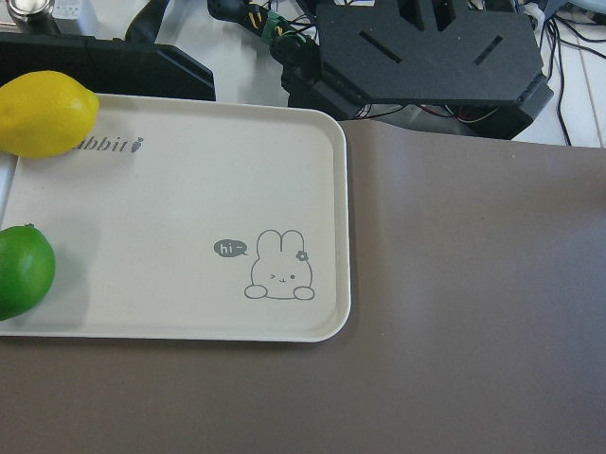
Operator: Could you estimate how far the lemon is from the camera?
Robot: 35.1 cm
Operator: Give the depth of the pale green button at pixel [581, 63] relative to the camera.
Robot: Can't see any pale green button
